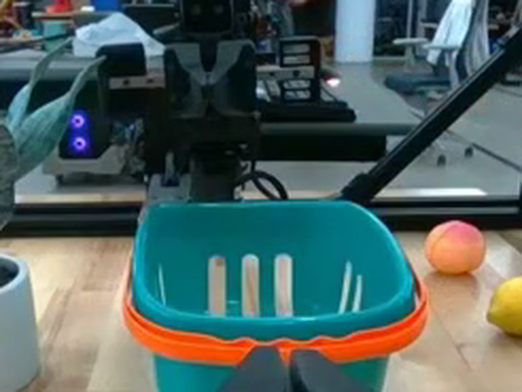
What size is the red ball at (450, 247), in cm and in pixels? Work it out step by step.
Physical size ≈ 5.2 cm
Opposite edges: (425, 247), (484, 247)
Size in the image = 484 - 425 = 59 px
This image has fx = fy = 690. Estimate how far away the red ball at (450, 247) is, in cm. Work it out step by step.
Depth = focal length * physical size / size in the image = 690 * 5.2 / 59 = 60.8 cm
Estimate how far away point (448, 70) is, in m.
3.731
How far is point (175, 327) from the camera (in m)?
0.349
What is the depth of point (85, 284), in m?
0.622
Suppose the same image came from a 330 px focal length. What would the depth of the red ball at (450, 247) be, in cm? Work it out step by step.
Depth = focal length * physical size / size in the image = 330 * 5.2 / 59 = 29.1 cm
